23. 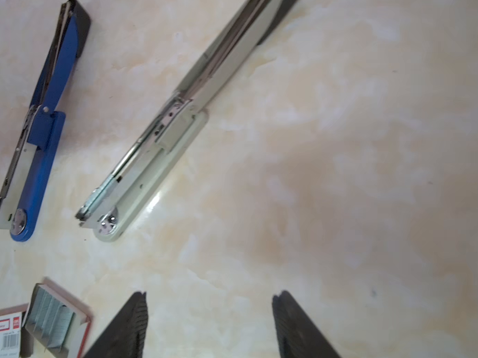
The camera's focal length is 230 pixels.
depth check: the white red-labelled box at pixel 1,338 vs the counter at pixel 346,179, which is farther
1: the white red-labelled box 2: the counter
1
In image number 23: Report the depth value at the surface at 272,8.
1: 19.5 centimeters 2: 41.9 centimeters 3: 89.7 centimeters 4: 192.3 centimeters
1
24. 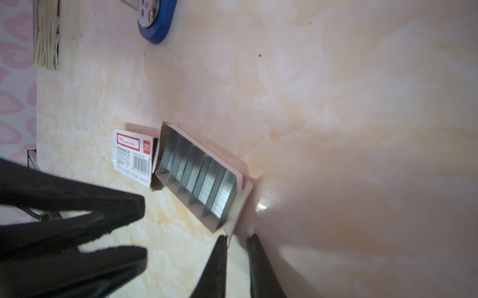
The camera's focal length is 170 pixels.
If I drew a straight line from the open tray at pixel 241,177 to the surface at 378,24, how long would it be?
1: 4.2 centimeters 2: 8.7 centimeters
2
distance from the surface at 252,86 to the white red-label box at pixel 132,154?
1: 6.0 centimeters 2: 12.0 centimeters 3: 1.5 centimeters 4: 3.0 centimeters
2
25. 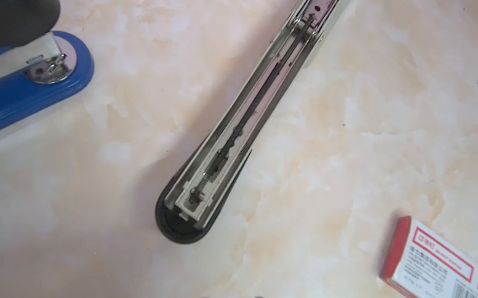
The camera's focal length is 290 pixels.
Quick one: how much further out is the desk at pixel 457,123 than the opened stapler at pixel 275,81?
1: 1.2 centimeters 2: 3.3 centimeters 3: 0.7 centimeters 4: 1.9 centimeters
2
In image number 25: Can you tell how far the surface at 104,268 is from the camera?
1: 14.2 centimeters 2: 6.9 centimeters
1
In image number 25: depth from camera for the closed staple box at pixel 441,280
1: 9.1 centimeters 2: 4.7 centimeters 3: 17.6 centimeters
3
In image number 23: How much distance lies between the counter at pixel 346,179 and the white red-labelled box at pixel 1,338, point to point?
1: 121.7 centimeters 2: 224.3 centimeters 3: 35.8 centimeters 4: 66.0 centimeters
3
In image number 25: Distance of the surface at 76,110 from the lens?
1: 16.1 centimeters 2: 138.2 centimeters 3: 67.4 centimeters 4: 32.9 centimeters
1
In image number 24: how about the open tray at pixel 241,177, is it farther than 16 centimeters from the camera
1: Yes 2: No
2
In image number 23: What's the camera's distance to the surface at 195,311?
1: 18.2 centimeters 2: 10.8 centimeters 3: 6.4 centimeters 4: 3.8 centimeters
1
